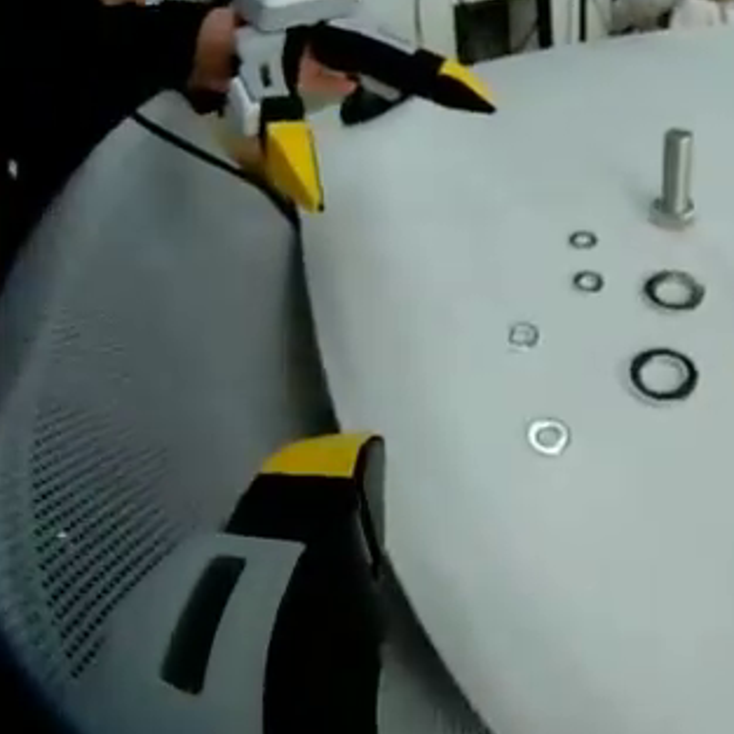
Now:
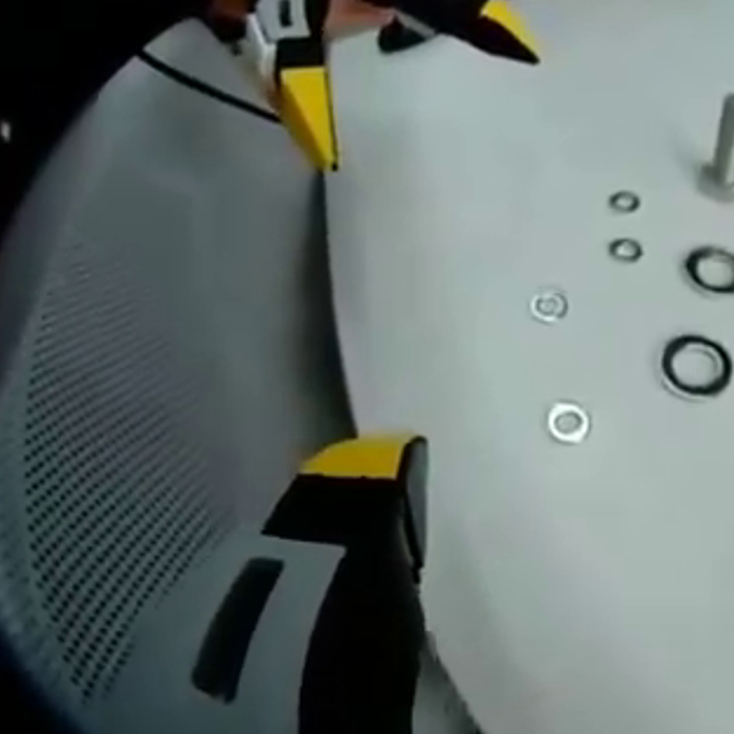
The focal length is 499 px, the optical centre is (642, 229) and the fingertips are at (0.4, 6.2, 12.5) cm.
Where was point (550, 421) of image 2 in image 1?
[531, 436]
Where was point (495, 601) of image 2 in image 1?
[488, 608]
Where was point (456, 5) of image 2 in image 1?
[417, 66]
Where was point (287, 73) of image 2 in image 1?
[272, 127]
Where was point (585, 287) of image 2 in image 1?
[553, 317]
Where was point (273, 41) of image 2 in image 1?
[257, 99]
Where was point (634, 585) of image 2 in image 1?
[624, 581]
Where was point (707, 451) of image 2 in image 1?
[678, 453]
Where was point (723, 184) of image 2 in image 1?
[673, 213]
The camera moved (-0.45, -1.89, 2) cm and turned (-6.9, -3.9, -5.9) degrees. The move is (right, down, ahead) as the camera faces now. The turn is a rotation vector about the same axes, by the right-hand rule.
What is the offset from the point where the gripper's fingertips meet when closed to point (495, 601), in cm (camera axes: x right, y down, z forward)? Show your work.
Same point in image 1: (488, 608)
Lens distortion: too large to triangulate
Estimated depth ≈ 13.9 cm
Right of the camera ≈ -5.4 cm
Down from the camera ≈ 13.6 cm
Offset = (right, down, depth) - fingertips = (-5.4, 13.6, 13.9) - (0.4, 6.2, 12.5) = (-5.8, 7.4, 1.4) cm
If I closed now, would that point be between the fingertips? no
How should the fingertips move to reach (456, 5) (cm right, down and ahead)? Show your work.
Same point in image 1: (417, 66)
Lens distortion: too large to triangulate
Estimated depth ≈ 25.5 cm
Right of the camera ≈ -10.8 cm
Down from the camera ≈ -13.0 cm
Offset = (right, down, depth) - fingertips = (-10.8, -13.0, 25.5) - (0.4, 6.2, 12.5) = (-11.2, -19.2, 13.0) cm
If I closed now, would that point be between the fingertips? no
